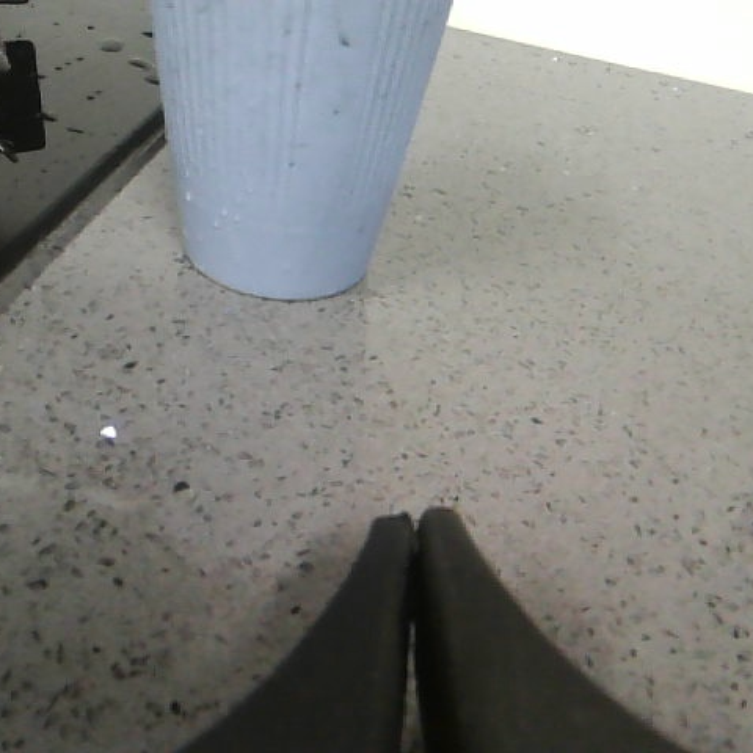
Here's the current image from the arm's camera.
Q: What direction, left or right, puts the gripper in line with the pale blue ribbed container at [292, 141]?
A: left
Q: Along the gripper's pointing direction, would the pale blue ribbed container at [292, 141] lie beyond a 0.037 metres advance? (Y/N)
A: Y
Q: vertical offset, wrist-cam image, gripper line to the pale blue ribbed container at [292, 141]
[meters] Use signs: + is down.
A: -0.055
